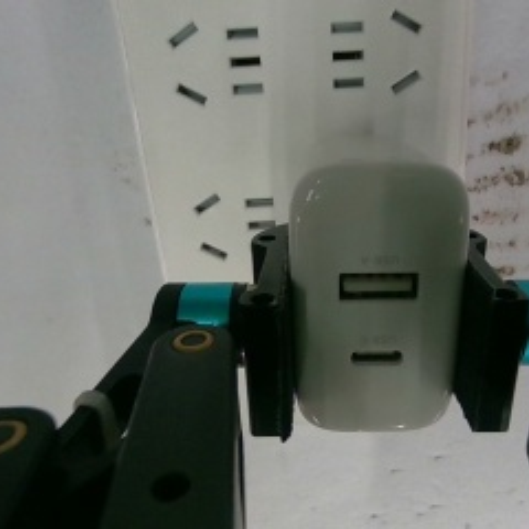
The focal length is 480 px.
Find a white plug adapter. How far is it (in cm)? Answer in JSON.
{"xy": [380, 212], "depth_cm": 8.9}
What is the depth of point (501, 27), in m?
0.14
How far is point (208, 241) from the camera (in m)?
0.14
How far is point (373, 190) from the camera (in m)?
0.09
